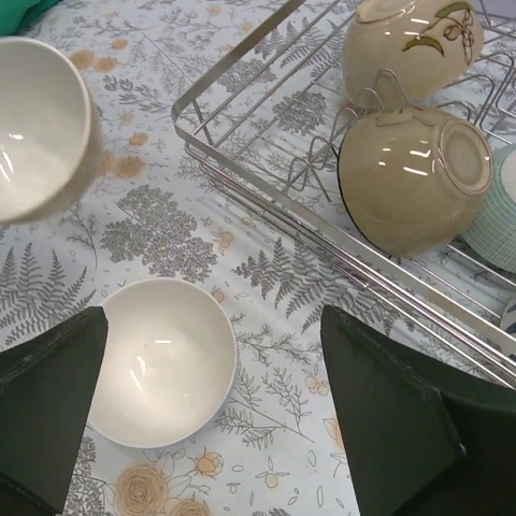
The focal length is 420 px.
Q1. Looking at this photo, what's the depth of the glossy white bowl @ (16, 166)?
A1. I'd say 30 cm.

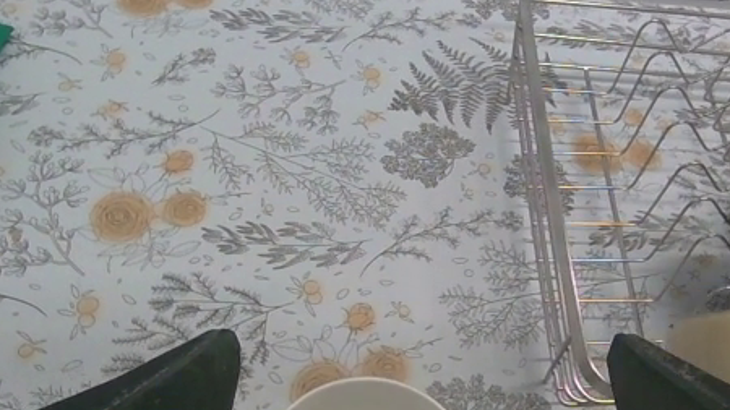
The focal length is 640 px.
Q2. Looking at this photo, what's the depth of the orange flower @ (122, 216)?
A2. I'd say 43 cm.

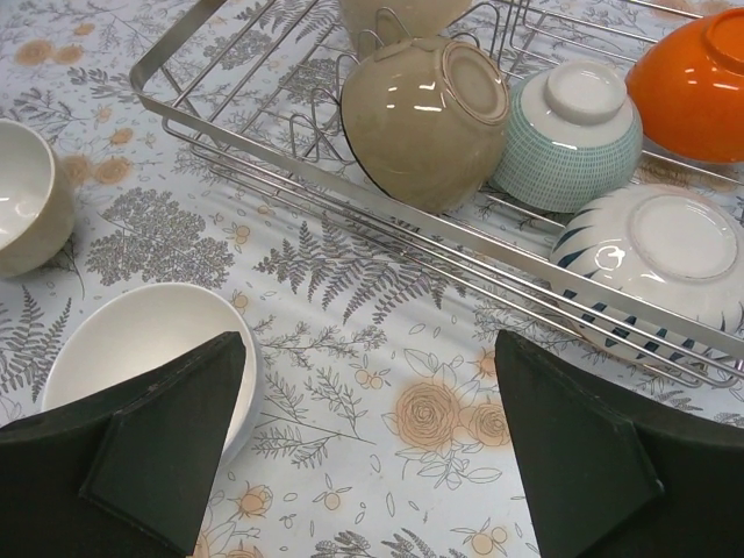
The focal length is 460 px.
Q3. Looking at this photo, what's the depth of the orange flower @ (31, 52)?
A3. I'd say 47 cm.

